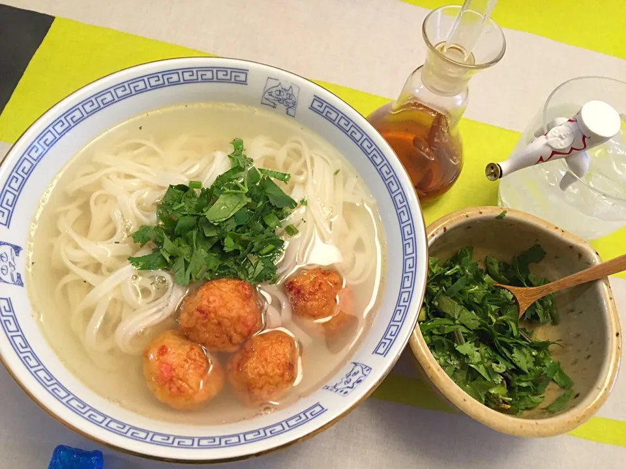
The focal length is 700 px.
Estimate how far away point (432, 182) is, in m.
0.384
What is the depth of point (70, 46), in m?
0.418
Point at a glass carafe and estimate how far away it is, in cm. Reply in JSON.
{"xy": [435, 103], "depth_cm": 37.3}
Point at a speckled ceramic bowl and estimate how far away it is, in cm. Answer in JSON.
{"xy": [572, 330], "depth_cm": 36.1}
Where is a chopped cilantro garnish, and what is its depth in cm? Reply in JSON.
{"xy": [220, 225], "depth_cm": 33.5}
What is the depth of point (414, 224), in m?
0.326
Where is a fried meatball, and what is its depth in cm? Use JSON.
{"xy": [221, 314], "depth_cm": 31.4}
